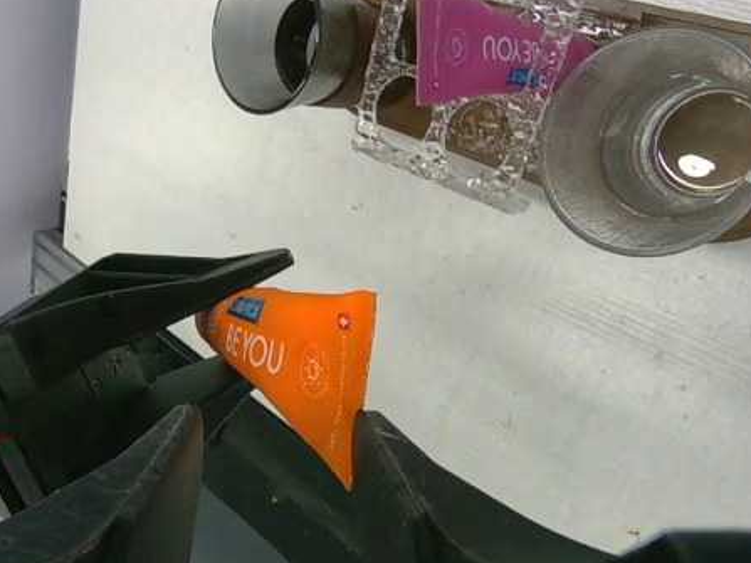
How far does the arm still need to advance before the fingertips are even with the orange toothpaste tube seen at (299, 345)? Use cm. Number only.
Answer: 3.1
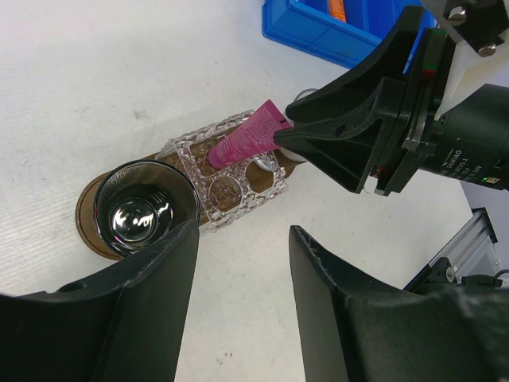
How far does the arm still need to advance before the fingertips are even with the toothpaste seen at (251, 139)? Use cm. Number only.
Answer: 15.2
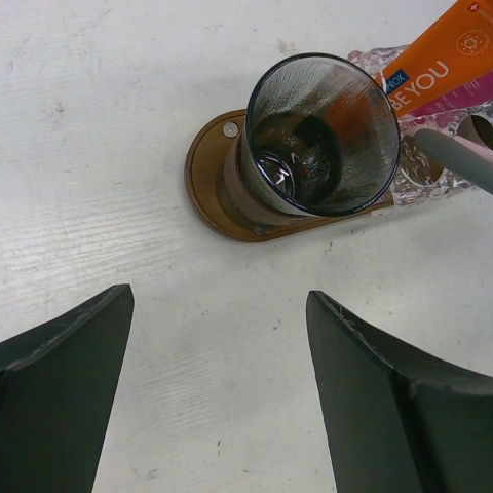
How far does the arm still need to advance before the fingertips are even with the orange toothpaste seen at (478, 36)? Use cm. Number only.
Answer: 12.3
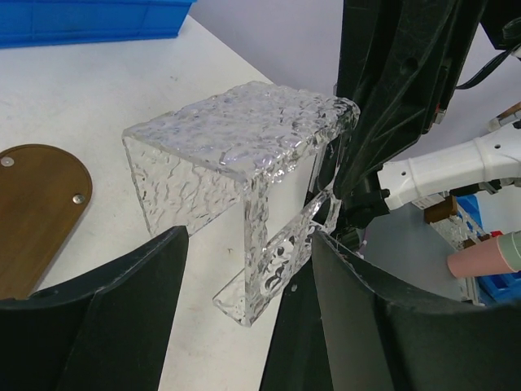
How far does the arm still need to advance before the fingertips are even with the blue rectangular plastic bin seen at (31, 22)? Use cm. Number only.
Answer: 34.0
